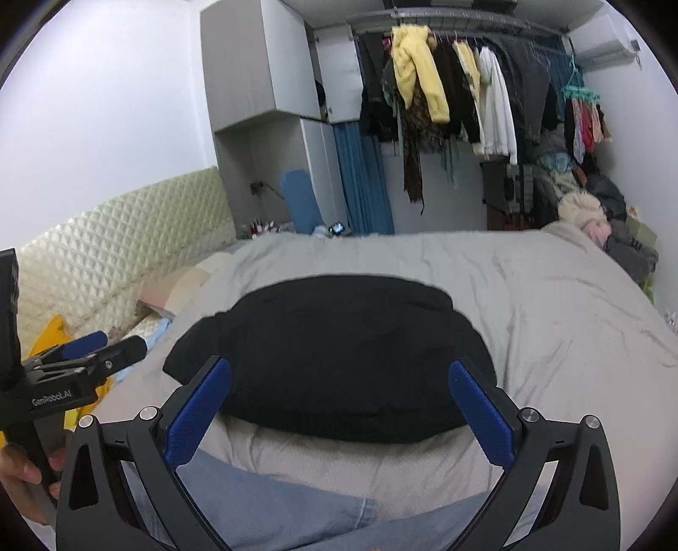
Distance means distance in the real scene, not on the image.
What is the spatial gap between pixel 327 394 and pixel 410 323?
16.0cm

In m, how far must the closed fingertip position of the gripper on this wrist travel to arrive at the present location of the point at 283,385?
0.231

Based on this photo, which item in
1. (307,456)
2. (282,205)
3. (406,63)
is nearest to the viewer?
(307,456)

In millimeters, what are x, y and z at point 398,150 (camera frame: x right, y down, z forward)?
(562, -1204, 2114)

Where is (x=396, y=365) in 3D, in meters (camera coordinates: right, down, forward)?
(0.078, 0.106, 0.320)

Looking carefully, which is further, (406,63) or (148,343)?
(406,63)

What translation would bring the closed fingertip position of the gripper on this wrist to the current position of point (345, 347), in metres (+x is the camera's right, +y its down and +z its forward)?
(0.011, 0.051, 0.220)

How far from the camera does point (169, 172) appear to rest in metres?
1.113

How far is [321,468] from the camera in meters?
0.316

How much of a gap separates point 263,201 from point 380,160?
43.69 inches

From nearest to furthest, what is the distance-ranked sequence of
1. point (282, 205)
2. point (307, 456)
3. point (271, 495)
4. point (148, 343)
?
point (271, 495) < point (307, 456) < point (148, 343) < point (282, 205)

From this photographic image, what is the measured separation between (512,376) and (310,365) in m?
0.362

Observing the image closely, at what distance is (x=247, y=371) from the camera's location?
1.136 ft

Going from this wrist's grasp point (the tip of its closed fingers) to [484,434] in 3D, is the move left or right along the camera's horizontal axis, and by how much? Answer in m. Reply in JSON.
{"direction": "right", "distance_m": 0.052}

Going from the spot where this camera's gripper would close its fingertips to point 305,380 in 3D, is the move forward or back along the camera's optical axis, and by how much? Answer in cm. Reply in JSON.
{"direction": "forward", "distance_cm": 19.4}

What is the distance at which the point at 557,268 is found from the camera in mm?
633

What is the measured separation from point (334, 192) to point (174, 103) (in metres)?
1.469

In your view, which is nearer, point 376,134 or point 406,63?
point 406,63

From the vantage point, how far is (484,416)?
2.88 inches

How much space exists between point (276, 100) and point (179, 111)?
1.965 ft

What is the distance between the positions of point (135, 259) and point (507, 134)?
6.577ft

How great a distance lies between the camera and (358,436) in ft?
0.998

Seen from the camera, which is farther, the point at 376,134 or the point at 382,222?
the point at 382,222

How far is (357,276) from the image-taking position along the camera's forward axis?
20.51 inches

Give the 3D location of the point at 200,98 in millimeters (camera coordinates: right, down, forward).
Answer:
(-858, -1160, 1172)

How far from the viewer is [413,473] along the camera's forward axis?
0.279m

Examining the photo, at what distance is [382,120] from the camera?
5.549 feet
